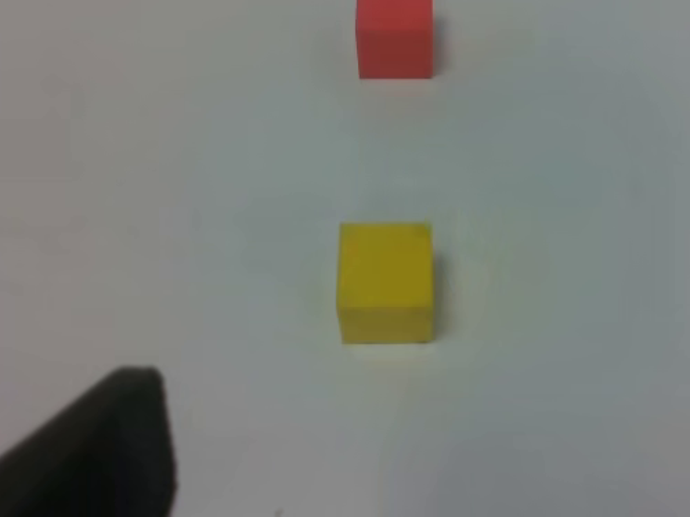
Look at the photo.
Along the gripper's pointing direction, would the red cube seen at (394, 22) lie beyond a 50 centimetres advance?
no

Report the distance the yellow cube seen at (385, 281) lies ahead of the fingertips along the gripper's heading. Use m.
The yellow cube seen at (385, 281) is 0.209 metres ahead.

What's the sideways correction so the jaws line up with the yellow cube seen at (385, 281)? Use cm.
1.4 centimetres left, approximately.

